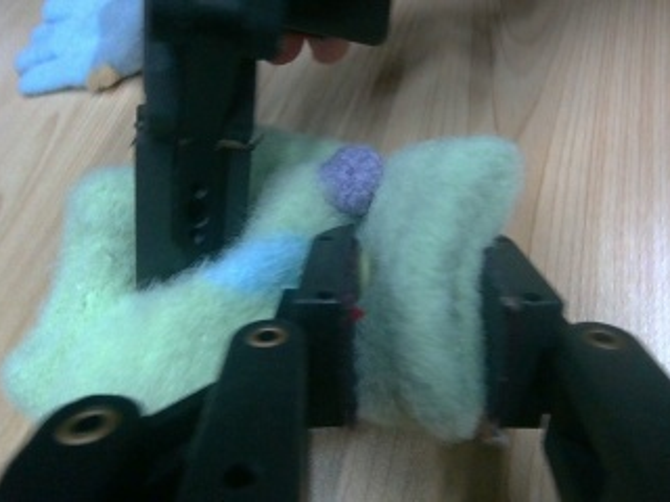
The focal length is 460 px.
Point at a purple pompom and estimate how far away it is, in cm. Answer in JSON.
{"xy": [352, 178], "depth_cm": 10.2}
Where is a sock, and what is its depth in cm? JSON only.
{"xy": [426, 283], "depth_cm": 8.3}
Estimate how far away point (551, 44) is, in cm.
15.3
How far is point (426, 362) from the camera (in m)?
0.08
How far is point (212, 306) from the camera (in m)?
0.09
